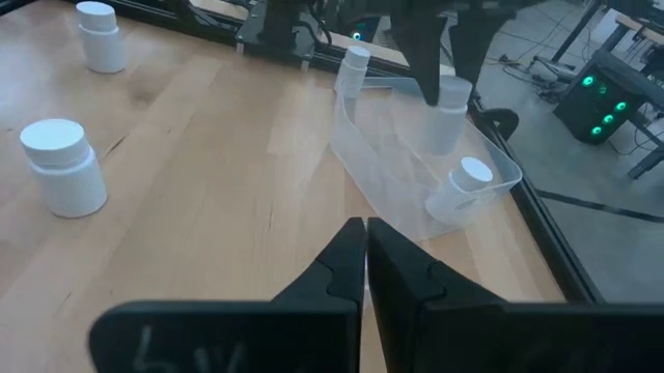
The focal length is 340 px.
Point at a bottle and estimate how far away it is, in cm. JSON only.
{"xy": [63, 162], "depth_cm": 23.1}
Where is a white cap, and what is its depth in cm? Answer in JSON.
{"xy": [102, 20], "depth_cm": 36.9}
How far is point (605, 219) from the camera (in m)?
2.063
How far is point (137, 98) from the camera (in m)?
0.388
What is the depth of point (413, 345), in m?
0.065
